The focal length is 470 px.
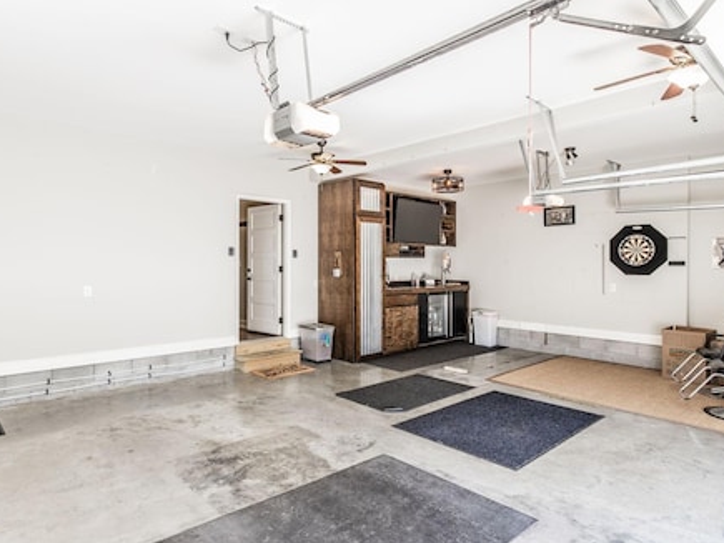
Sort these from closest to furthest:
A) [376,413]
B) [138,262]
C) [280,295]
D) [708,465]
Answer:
[708,465], [376,413], [138,262], [280,295]

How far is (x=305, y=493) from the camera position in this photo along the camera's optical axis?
9.67 feet

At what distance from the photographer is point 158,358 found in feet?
18.4

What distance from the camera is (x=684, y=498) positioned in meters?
2.96

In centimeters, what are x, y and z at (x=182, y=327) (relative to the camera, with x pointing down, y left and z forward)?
(69, 225, 580)

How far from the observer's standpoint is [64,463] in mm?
3287

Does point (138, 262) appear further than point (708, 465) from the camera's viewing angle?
Yes

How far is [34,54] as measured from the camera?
3.13 meters

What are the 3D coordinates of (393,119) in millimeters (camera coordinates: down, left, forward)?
(-1511, -305, 4630)

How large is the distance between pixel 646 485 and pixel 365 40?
3412 mm

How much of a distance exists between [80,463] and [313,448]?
65.2 inches

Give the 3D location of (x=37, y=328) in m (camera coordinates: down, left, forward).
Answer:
(0.59, 3.34, 4.74)

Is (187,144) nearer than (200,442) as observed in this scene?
No

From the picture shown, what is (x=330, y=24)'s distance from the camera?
2781 mm

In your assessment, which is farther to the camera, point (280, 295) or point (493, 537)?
point (280, 295)

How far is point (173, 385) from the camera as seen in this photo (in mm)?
5342

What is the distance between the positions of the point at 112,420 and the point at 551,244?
6430 mm

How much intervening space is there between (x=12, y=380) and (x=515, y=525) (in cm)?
475

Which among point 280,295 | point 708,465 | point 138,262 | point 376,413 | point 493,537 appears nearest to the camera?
point 493,537

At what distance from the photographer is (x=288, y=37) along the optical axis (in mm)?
2936

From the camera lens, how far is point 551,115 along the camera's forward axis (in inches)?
170

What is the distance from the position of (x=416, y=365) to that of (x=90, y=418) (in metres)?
3.95

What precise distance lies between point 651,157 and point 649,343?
2.50m
